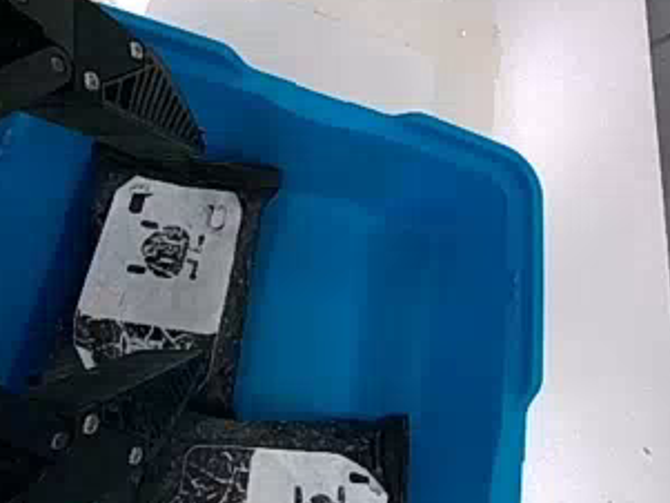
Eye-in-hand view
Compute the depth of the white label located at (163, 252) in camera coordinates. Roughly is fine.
Approx. 213 mm
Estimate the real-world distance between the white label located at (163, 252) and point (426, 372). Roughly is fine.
Approx. 148 mm
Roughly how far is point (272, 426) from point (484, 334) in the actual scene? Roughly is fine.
Approx. 107 mm
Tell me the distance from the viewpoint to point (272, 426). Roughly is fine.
Approx. 204 mm
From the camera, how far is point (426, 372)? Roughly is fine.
Approx. 261 mm
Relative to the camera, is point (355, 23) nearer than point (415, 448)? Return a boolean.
False
